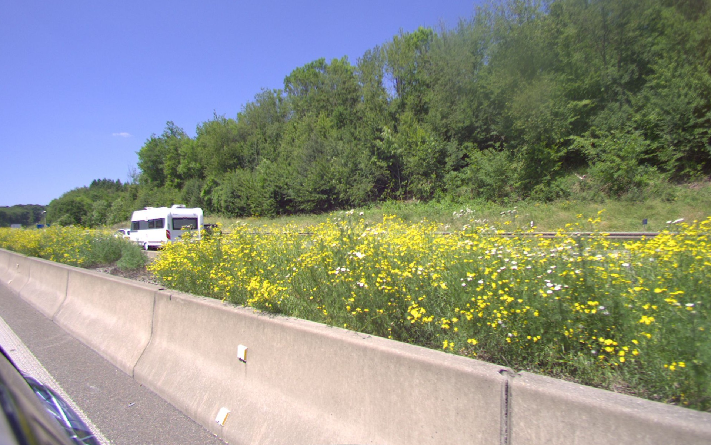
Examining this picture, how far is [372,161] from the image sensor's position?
3815 centimetres

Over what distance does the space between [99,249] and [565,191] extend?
27605 mm

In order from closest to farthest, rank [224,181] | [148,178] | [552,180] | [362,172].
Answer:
[552,180]
[362,172]
[224,181]
[148,178]

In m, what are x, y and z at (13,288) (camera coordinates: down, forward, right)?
(1.52, 8.63, -7.86)

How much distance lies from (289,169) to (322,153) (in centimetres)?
621

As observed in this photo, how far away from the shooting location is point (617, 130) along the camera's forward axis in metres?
27.7

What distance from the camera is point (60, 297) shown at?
240 inches

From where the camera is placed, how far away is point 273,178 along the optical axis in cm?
4444

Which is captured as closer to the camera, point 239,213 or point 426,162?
point 426,162

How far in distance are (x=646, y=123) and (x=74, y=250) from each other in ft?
115

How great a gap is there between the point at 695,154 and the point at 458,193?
17405 mm

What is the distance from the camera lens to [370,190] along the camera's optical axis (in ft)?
127

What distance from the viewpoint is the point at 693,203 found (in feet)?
67.3

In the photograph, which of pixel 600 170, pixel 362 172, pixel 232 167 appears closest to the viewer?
pixel 600 170

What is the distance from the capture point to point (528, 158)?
28.2 m

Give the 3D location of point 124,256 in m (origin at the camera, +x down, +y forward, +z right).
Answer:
(0.65, 7.07, -4.30)

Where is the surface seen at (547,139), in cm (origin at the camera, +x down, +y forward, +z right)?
(-659, 3071, 1642)

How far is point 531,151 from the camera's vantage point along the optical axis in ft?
92.7

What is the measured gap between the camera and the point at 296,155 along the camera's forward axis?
45.3 m

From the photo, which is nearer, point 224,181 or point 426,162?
point 426,162

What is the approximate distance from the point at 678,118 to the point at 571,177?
794cm

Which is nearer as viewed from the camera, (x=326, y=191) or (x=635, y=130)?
(x=635, y=130)

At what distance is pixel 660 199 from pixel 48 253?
2885 centimetres
